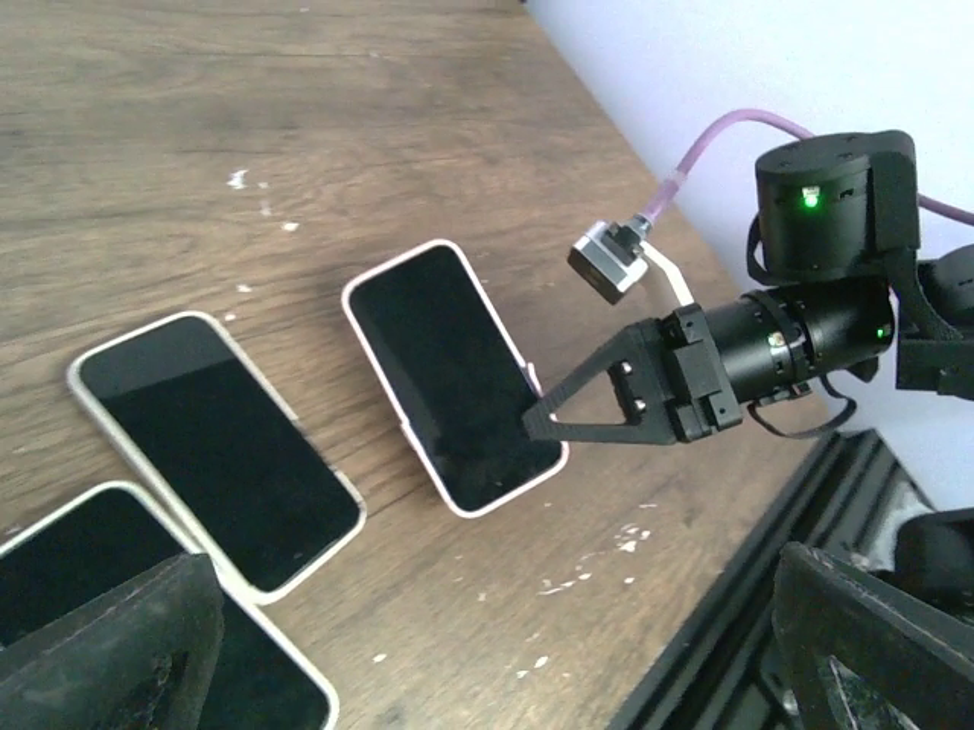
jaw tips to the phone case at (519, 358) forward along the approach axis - 9.9 inches.
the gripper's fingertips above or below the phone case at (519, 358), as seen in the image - Below.
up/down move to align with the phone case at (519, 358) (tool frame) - Down 2.8 inches.
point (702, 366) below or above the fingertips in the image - Above.
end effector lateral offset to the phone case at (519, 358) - Right 0.6 inches.
